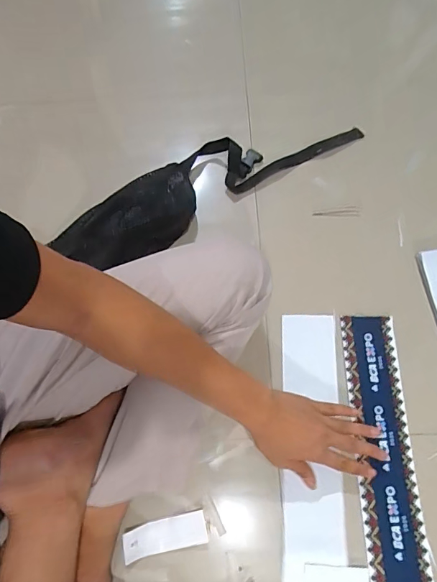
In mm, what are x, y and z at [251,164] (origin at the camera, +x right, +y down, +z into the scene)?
(55, -216, 712)

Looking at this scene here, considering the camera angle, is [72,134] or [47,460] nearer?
[47,460]

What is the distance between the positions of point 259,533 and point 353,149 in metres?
0.624

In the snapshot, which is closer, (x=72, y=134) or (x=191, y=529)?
(x=191, y=529)

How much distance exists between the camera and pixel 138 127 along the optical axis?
2.829ft

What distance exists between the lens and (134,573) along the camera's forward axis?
482mm

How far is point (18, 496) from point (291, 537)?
328 mm

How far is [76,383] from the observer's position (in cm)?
44.7

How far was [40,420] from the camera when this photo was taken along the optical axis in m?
0.458

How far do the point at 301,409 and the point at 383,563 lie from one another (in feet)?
0.693

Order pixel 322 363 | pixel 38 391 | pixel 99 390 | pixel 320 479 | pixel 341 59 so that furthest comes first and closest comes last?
pixel 341 59
pixel 322 363
pixel 320 479
pixel 99 390
pixel 38 391

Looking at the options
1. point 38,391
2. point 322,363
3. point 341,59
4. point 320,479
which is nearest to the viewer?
point 38,391

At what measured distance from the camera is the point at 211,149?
706 millimetres

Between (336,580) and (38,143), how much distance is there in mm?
914

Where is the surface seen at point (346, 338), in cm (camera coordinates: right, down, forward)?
(18.5, 7.0, 60.4)

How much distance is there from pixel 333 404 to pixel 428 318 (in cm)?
20.4

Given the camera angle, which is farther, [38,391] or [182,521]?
[182,521]

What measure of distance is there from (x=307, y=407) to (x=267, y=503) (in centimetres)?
13.4

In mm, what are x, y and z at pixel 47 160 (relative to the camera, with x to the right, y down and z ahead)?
(-377, -286, 885)

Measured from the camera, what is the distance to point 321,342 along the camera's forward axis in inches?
23.64

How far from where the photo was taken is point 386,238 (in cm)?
65.7

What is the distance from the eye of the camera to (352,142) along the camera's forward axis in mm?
743

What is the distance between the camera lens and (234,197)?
27.49 inches
